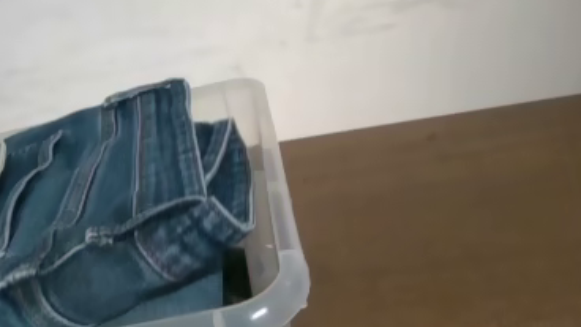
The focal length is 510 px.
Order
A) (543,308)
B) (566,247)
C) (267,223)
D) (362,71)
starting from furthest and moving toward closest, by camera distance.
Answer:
(362,71)
(566,247)
(543,308)
(267,223)

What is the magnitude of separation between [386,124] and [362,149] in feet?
0.22

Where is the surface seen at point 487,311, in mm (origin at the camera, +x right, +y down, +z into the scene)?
(127, 97, 339)

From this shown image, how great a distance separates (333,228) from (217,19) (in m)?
0.28

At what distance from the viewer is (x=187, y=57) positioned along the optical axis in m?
0.60

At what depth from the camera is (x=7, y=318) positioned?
0.21m

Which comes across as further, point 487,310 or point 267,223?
point 487,310

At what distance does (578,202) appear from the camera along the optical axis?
430mm

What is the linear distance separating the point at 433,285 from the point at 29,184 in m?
0.28

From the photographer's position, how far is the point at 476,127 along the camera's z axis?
1.928ft

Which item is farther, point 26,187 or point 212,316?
point 26,187

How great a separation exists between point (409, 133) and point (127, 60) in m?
0.34

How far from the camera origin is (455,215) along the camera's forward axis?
443 mm

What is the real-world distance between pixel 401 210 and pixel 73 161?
10.97 inches

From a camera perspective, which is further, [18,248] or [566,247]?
[566,247]

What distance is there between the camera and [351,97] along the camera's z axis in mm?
623

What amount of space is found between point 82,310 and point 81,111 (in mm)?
209

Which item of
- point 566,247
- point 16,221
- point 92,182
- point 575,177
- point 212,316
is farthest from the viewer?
point 575,177

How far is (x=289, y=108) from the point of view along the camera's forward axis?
62.9cm

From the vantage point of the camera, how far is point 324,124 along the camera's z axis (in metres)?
0.64

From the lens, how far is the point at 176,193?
0.27m

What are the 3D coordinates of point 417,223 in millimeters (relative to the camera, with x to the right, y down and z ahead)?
(106, 51, 440)

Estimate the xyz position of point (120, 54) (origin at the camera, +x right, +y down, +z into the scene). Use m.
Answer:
(-0.201, -0.128, 0.597)
